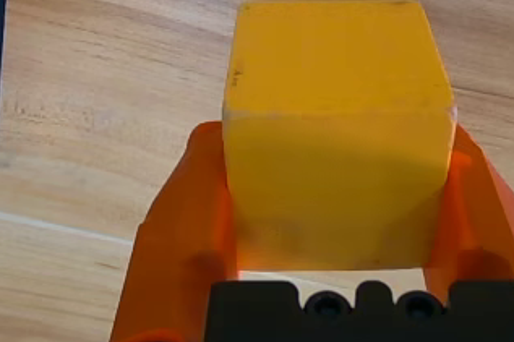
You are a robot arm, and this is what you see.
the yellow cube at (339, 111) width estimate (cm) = 4.0
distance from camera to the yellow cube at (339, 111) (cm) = 10.8
